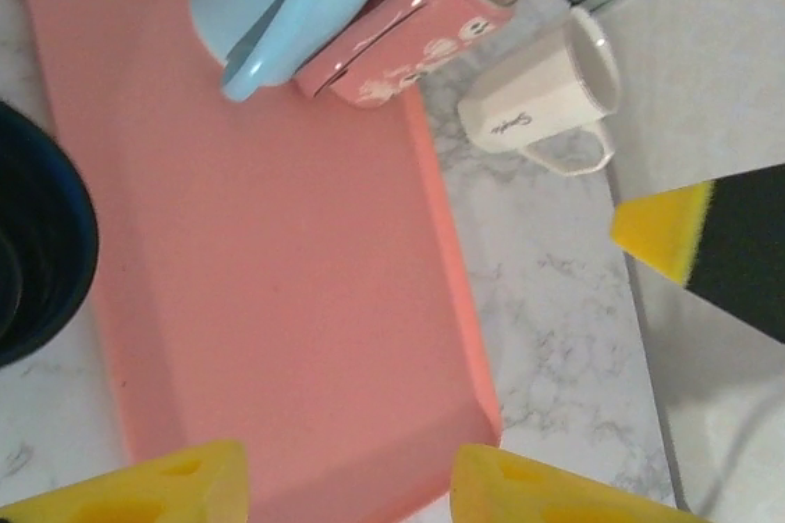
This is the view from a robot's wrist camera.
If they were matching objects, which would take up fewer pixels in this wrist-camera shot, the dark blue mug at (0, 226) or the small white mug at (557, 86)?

the small white mug

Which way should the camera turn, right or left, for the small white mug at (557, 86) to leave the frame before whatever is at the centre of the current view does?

left

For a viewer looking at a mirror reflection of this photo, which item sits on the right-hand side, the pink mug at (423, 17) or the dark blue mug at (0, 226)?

the dark blue mug

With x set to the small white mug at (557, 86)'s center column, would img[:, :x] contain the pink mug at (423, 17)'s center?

yes

